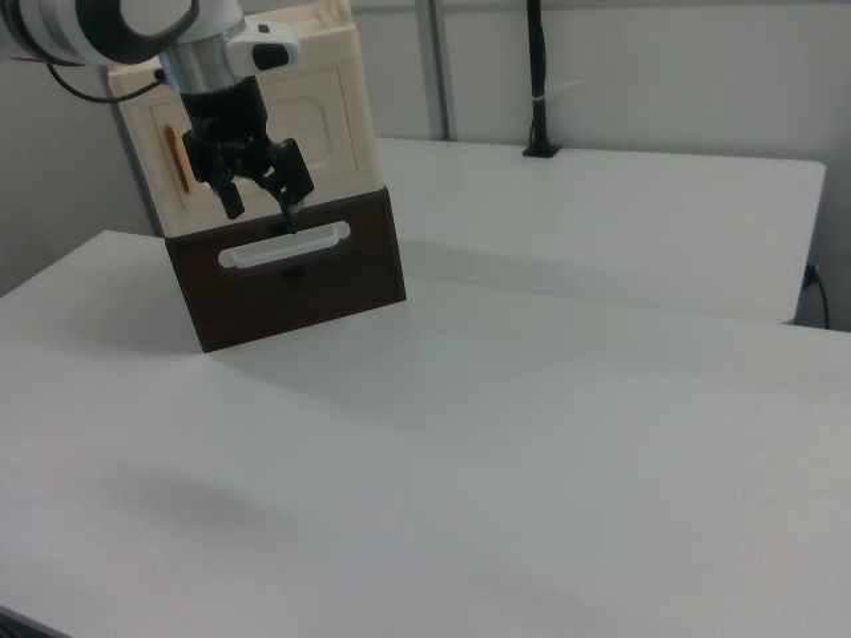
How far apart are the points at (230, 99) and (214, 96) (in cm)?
2.5
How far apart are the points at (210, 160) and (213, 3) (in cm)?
20.7
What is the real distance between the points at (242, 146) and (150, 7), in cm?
18.7
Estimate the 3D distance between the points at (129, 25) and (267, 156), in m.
0.213
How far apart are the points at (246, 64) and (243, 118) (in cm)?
5.4
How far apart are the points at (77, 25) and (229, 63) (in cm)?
14.7
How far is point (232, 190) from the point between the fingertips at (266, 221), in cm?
5.3
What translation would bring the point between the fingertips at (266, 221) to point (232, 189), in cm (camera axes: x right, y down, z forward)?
-4.0, -3.6, 0.5
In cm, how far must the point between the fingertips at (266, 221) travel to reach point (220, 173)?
7.3
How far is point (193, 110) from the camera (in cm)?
78.2
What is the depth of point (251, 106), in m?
0.789
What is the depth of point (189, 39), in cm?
72.4
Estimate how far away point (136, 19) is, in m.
0.643
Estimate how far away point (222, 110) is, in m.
0.774
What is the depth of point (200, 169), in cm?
87.9
